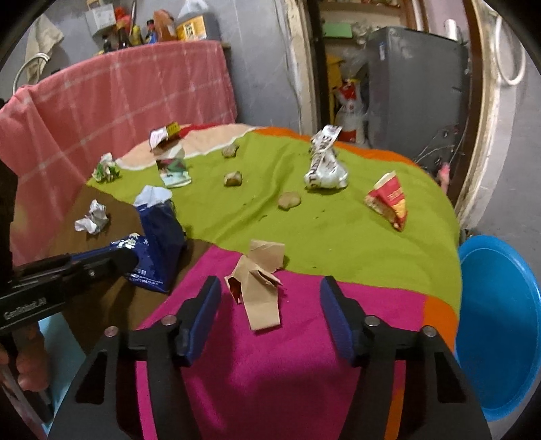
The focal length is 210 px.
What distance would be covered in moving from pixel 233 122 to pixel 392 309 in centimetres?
64.5

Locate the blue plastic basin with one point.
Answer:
(500, 325)

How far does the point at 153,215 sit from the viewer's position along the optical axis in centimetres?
12.1

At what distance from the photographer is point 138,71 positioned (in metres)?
0.251

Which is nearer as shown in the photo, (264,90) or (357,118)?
(264,90)

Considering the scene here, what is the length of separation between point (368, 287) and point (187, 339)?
0.367 ft

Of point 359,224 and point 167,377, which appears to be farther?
point 359,224

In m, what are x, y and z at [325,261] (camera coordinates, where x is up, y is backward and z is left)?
(-0.026, -0.145, -0.042)

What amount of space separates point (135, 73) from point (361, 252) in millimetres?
451

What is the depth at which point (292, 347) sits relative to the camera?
101mm

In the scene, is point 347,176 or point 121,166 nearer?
point 347,176

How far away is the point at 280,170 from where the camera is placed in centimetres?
23.9

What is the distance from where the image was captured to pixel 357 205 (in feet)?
0.608

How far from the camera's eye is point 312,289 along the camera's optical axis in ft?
0.422

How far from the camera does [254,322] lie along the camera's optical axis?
108 mm

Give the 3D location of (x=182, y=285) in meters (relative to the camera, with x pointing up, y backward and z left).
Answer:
(-0.043, -0.136, 0.062)

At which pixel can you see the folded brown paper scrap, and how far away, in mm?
(259, 288), 117 mm

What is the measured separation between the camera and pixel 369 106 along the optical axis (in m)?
1.131

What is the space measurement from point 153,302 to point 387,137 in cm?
110.9
